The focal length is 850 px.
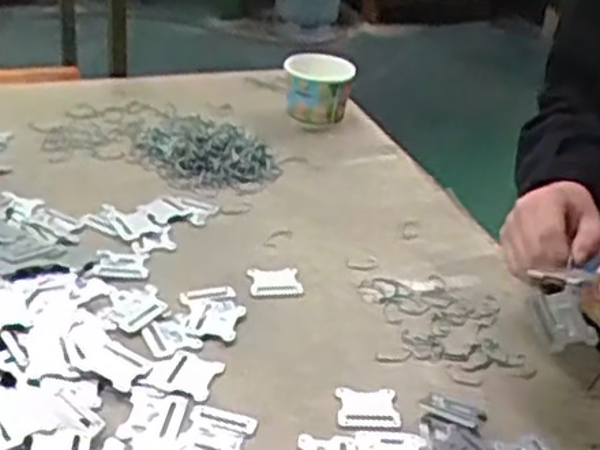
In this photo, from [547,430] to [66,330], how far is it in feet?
1.351

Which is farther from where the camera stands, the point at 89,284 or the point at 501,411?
the point at 89,284

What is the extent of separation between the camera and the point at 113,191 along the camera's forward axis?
95.9cm

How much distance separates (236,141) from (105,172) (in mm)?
160

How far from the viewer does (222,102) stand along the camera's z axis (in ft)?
3.868

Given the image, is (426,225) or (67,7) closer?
(426,225)

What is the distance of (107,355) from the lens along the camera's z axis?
27.95 inches

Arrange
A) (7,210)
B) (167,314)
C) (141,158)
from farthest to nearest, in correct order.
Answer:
(141,158) > (7,210) > (167,314)

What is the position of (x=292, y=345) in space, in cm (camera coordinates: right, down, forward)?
(-0.7, 10.7, 75.2)

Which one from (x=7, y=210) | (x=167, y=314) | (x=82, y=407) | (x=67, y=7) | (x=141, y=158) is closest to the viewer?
(x=82, y=407)

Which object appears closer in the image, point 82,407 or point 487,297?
point 82,407

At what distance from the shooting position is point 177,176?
39.55 inches

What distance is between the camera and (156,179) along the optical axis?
99.9cm

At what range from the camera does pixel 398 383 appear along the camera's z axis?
728 millimetres

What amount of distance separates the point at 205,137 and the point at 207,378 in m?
0.403

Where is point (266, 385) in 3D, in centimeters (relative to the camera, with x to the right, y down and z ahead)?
(-2.8, 13.3, 70.5)

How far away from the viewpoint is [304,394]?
707 mm

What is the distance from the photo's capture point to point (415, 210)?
3.239 ft

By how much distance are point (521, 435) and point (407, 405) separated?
3.74 inches

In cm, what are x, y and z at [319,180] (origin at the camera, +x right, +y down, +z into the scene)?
(2.4, -5.3, 102.3)

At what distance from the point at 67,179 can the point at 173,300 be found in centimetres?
26.7

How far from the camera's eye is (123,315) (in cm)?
77.2

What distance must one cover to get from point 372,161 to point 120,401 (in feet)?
1.624
